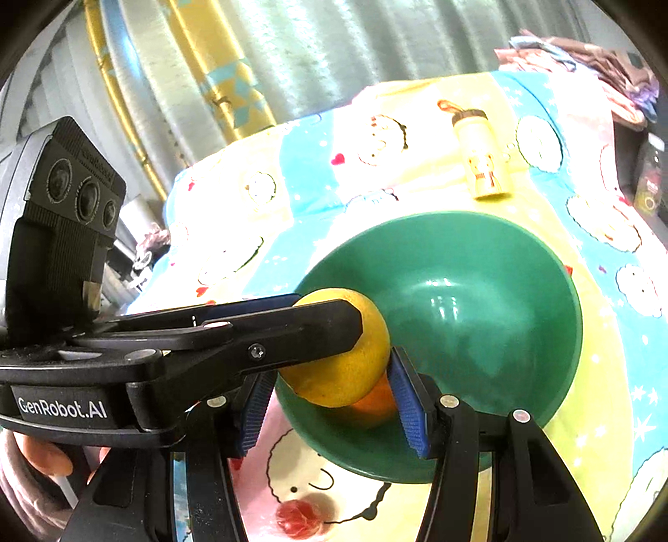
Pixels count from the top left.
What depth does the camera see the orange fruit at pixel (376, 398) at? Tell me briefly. Somewhere near 14.4 centimeters.
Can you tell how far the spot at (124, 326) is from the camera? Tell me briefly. Maybe 9.1 centimeters.
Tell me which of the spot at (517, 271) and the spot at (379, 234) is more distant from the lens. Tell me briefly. I think the spot at (379, 234).
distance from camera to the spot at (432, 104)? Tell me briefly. 34.2 centimeters.
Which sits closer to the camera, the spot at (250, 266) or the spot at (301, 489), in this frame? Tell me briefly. Pretty sure it's the spot at (301, 489).
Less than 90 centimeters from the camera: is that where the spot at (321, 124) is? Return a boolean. True
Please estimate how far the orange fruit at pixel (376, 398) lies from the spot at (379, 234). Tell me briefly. That's roughly 14.4 centimeters.
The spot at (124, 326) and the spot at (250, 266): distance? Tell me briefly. 35.9 centimeters or so.
